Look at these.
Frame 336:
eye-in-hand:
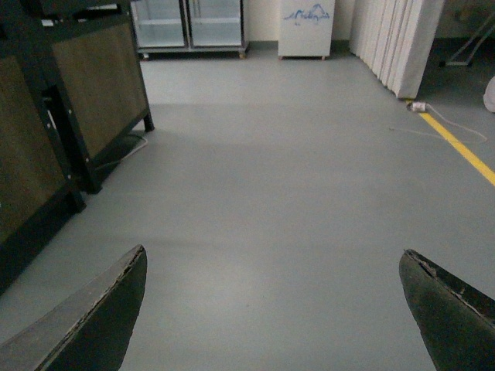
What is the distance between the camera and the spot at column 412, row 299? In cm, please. The camera is 9.2 cm from the spot at column 412, row 299.
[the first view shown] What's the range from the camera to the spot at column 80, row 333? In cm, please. The camera is 6.6 cm from the spot at column 80, row 333.
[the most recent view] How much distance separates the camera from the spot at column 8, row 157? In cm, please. That's 88.3 cm.
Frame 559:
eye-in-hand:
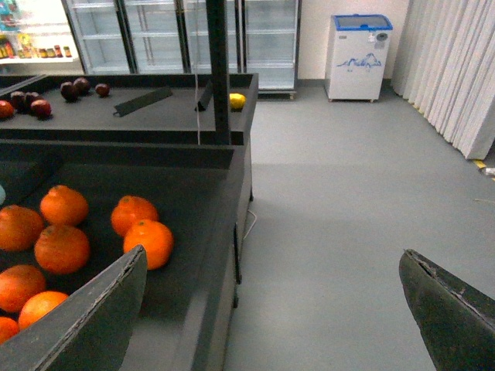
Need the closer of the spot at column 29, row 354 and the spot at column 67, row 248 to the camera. Closer: the spot at column 29, row 354
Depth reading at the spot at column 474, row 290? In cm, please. The camera is 7.7 cm from the spot at column 474, row 290.
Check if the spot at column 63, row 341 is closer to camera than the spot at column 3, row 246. Yes.
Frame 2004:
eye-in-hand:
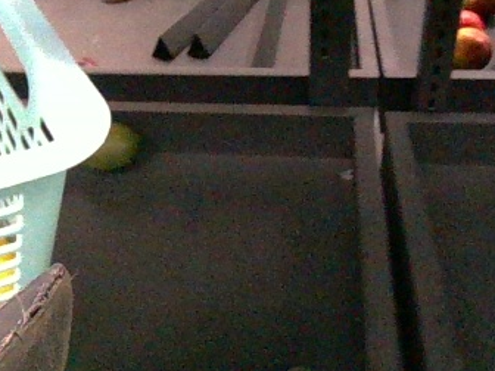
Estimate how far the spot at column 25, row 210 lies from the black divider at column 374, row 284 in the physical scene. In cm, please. About 40.2 cm.
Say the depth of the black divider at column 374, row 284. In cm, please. The camera is 58.2 cm from the black divider at column 374, row 284.
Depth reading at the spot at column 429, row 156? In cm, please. Estimated at 82.4 cm.
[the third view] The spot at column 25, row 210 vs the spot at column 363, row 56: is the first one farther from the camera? No.
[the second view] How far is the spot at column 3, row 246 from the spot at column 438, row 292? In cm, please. I'd say 76.9 cm.
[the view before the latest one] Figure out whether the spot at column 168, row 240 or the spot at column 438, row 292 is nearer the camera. The spot at column 438, row 292 sits closer.
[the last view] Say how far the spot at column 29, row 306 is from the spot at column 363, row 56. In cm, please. About 92.9 cm apart.
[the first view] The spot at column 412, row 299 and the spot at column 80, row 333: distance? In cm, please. That's roughly 9.0 cm.
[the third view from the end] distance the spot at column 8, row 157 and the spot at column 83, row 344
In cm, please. It comes to 105.3 cm.
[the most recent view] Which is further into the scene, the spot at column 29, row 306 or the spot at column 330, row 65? Probably the spot at column 330, row 65.
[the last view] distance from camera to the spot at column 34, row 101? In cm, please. That's 29.5 cm.
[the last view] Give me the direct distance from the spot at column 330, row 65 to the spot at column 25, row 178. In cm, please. The distance is about 60.6 cm.
